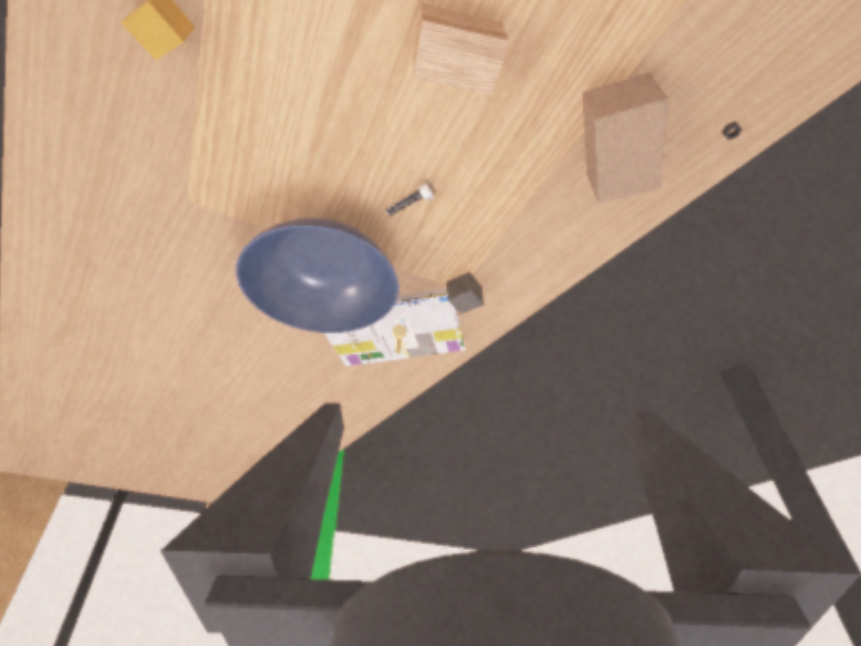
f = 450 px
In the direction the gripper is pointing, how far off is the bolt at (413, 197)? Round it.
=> 32 cm
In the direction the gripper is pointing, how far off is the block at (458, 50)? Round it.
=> 25 cm
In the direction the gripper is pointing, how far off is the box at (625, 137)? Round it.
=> 27 cm
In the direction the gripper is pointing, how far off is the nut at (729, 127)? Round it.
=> 32 cm
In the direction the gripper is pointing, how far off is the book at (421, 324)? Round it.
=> 38 cm
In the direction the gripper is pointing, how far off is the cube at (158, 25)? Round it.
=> 24 cm
